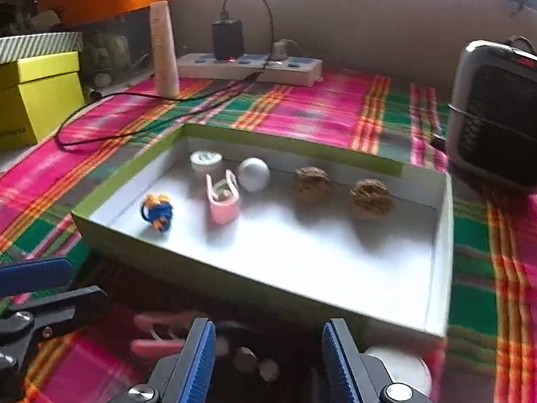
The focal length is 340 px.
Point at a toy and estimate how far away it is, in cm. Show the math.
Pixel: (156, 209)
Edges: (156, 194), (156, 230)
Size in the image = 230 - 194 = 36 px
Real size ≈ 2.7 cm
Depth = focal length * real size / size in the image = 340 * 2.7 / 36 = 25.5 cm
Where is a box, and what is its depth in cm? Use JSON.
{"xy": [312, 264], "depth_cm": 21.8}
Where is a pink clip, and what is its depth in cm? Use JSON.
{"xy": [223, 197], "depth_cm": 24.8}
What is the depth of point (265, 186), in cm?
27.7
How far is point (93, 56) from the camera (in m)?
0.521
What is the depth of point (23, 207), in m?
0.285
